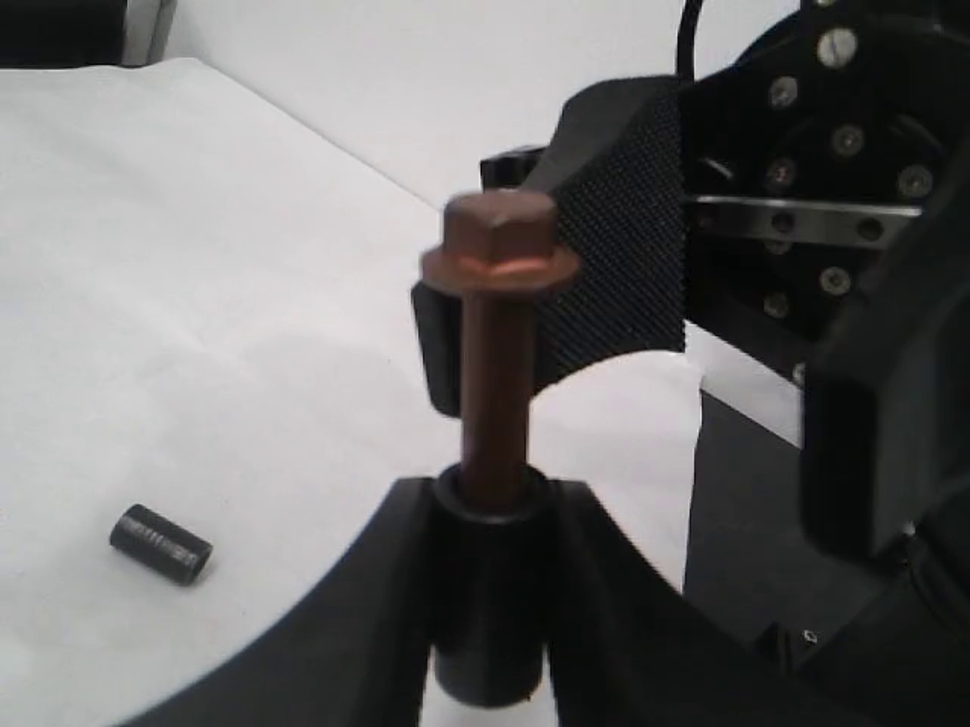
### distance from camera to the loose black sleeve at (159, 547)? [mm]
272 millimeters

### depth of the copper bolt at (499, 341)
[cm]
9.2 centimeters

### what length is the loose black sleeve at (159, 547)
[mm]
35 millimeters

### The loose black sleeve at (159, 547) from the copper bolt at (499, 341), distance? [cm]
23.0 centimeters

